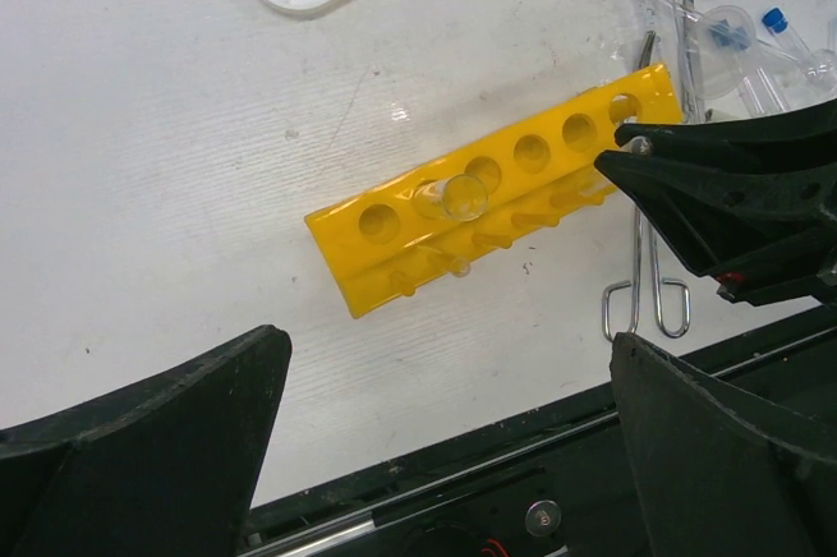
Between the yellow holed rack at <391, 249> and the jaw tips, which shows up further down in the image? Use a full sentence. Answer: In the image, the jaw tips appear further down.
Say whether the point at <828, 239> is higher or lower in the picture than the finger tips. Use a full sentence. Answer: The point at <828, 239> is higher in the picture.
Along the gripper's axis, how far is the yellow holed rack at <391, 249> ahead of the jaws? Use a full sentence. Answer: Along the gripper's pointing direction, the yellow holed rack at <391, 249> lies ahead of the fingertips by 12.4 centimeters.
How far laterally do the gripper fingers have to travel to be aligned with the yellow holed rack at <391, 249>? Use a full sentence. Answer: Measured sideways from the fingers, the position of the yellow holed rack at <391, 249> is 3.7 centimeters left.
